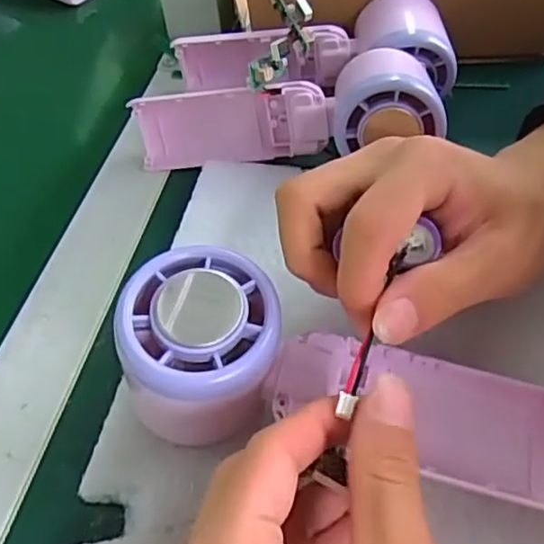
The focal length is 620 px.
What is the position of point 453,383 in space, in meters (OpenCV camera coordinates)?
(0.069, 0.041, 0.240)

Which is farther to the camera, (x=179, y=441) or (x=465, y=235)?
(x=179, y=441)

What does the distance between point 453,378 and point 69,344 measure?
6.56 inches

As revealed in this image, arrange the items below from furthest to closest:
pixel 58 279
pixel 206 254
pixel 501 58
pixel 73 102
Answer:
pixel 73 102 > pixel 501 58 > pixel 58 279 > pixel 206 254

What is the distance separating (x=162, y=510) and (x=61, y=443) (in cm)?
5.7

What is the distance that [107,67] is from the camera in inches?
51.80

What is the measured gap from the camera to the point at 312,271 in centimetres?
22.6

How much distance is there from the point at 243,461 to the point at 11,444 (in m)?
0.126

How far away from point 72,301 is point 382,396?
0.574 ft

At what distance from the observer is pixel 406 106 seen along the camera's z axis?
0.965ft

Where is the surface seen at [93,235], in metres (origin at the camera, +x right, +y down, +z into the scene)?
(-0.093, -0.021, 0.332)

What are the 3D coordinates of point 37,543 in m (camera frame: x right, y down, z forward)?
(-0.083, 0.095, 0.245)

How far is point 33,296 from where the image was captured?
12.40 inches

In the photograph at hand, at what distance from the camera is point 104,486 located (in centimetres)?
24.7

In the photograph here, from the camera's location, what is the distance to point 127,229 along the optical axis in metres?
0.329

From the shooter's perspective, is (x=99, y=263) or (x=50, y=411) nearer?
(x=50, y=411)

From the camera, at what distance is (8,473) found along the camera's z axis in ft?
0.857

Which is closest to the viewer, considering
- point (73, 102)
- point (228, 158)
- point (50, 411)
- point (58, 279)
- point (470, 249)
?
point (470, 249)

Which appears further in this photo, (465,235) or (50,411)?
(50,411)

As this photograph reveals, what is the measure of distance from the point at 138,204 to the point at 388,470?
0.214 metres

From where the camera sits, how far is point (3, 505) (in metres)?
0.255

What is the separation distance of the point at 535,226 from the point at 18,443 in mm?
218

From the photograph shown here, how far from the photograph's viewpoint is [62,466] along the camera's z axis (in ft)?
0.862
